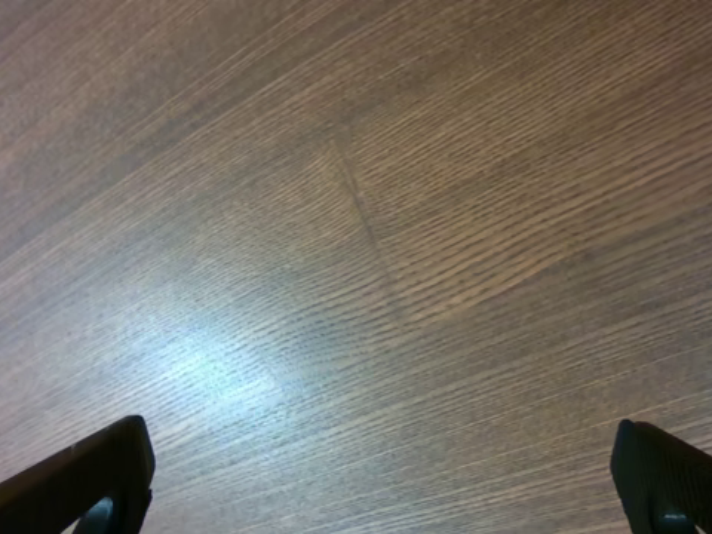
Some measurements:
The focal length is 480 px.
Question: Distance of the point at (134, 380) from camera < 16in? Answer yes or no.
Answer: yes

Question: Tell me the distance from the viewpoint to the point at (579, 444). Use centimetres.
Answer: It's 18.9cm away.

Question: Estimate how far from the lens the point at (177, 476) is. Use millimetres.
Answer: 264mm or so.

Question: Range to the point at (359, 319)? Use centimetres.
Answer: I'd say 22.7cm.

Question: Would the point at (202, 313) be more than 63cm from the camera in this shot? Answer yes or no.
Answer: no

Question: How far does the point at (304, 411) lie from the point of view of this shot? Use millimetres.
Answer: Its depth is about 236mm.

